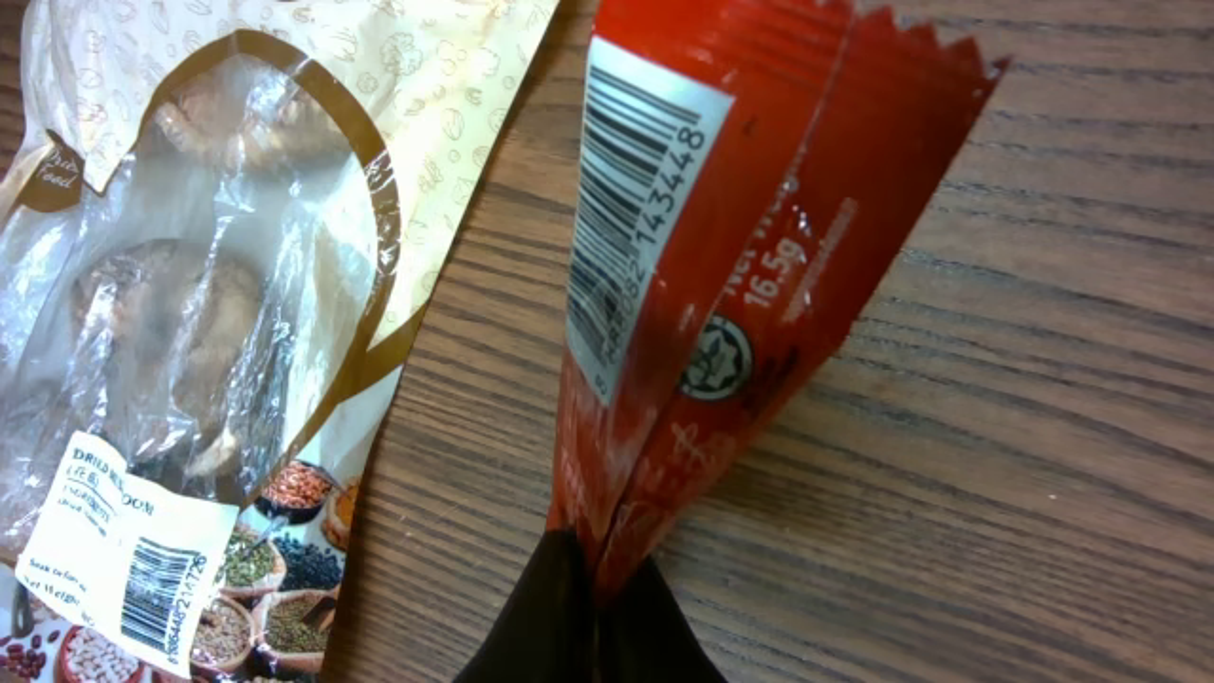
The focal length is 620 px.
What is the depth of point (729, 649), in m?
0.126
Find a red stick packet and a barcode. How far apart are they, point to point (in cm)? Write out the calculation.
Red stick packet: at (824, 101), depth ≈ 5.0 cm
Barcode: at (162, 562), depth ≈ 12.8 cm
Difference in the image plane ≈ 12.9 cm
Depth difference = 12.8 - 5.0 = 7.8 cm
Distance = √(difference in the image plane² + depth difference²) = √(12.9² + 7.8²) = 15.1 cm
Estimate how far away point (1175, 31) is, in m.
0.108
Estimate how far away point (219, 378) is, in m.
0.131
